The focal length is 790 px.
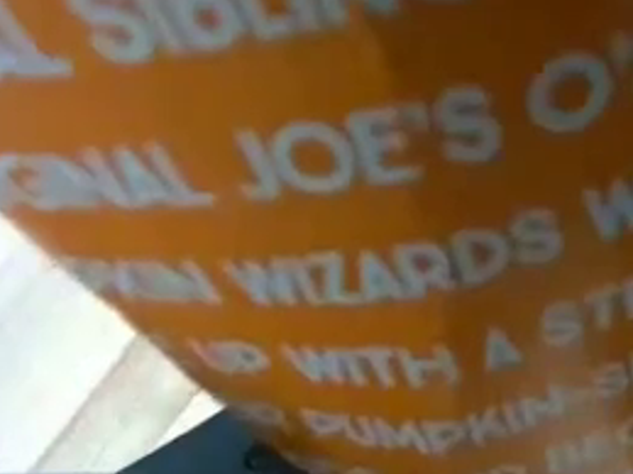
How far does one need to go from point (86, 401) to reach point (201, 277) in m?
0.249

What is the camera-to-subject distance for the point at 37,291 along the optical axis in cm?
31.1

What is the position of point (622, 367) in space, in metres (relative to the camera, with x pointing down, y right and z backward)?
(0.010, 0.022, -0.055)

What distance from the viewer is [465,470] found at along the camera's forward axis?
0.063 meters

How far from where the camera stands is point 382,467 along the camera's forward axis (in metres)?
0.064

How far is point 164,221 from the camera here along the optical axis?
5.3 cm

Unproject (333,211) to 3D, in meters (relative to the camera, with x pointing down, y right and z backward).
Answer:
(-0.002, 0.001, -0.048)

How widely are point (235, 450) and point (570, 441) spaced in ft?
0.088

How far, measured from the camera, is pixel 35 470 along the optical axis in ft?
0.944

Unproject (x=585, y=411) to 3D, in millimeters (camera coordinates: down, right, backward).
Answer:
(13, 20, -58)

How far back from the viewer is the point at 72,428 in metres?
0.288

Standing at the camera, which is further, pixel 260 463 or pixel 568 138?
pixel 260 463

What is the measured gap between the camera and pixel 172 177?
0.050m

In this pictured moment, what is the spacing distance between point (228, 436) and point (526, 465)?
0.025 m

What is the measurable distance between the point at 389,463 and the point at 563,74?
0.036 m

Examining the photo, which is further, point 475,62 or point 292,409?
point 292,409

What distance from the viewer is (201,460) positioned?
0.213 feet

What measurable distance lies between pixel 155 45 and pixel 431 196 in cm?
1.7

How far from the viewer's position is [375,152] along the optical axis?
4.5 centimetres

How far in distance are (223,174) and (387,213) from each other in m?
0.010
